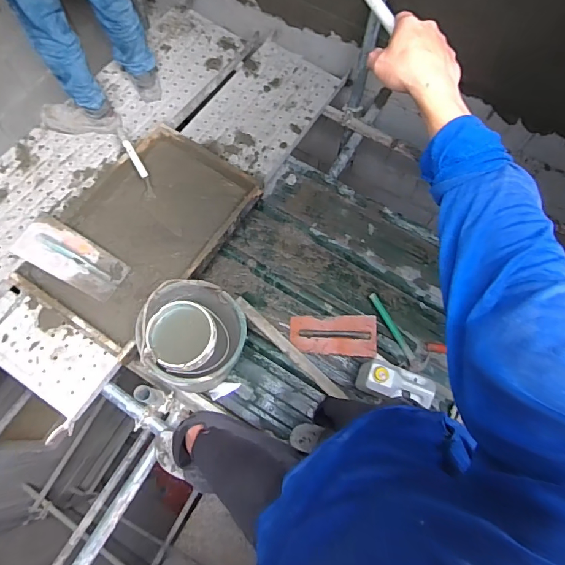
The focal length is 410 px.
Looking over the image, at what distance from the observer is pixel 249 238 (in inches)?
66.06

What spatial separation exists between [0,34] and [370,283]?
195.8 cm

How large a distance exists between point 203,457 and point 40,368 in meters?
0.844

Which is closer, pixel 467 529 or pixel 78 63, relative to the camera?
pixel 467 529

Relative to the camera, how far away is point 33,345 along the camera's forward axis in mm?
1387

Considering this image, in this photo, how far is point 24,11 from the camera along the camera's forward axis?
3.977ft

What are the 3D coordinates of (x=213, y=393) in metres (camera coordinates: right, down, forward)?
(-0.251, 0.405, 1.501)

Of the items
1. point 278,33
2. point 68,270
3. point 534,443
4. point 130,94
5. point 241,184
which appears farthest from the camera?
point 278,33

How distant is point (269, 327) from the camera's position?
155.2 centimetres

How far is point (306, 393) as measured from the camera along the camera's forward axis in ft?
4.922

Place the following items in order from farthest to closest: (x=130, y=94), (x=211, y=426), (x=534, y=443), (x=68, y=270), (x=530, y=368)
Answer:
(x=130, y=94)
(x=68, y=270)
(x=211, y=426)
(x=530, y=368)
(x=534, y=443)

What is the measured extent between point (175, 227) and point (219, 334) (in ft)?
1.580

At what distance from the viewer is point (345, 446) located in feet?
1.941

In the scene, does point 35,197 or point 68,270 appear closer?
point 68,270

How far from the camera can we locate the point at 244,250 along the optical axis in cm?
165.8

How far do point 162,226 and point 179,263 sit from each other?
0.169m

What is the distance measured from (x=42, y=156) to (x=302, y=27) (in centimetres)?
131.8

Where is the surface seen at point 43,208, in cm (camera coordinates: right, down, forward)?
(-89.1, -27.4, 152.3)

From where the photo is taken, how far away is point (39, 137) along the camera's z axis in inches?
64.44

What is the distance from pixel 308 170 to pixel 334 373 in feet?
2.860

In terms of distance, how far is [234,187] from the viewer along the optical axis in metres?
1.545

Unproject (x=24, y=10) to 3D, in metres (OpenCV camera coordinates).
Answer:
(-0.769, -0.809, 1.211)

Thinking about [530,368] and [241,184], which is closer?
[530,368]
